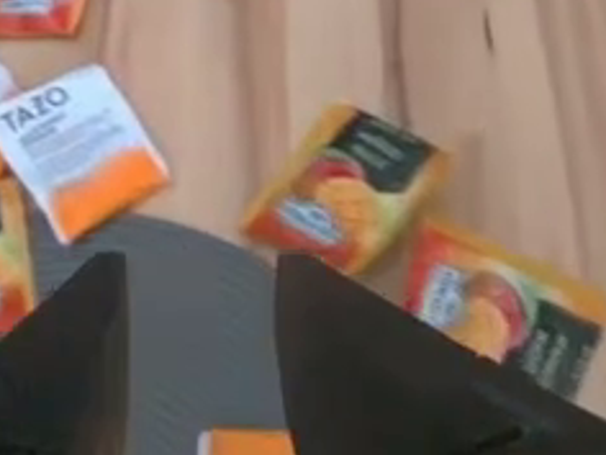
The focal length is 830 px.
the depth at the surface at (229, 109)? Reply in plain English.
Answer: That's 39.6 centimeters.
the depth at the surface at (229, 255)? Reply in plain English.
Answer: About 36.9 centimeters.
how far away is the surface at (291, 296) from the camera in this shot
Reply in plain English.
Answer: Somewhere near 10.1 centimeters.
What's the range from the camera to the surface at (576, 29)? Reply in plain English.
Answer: It's 39.1 centimeters away.
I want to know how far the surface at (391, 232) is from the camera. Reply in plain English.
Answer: It's 35.3 centimeters away.
